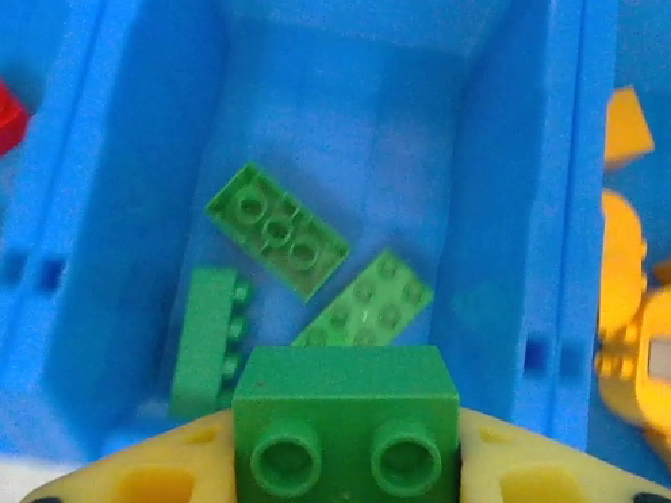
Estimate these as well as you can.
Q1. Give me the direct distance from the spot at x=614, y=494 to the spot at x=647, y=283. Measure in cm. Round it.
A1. 24

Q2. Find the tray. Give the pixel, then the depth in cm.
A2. x=355, y=64, 28 cm

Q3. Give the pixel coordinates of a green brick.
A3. x=346, y=434

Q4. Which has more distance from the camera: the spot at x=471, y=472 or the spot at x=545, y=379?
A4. spot at x=545, y=379

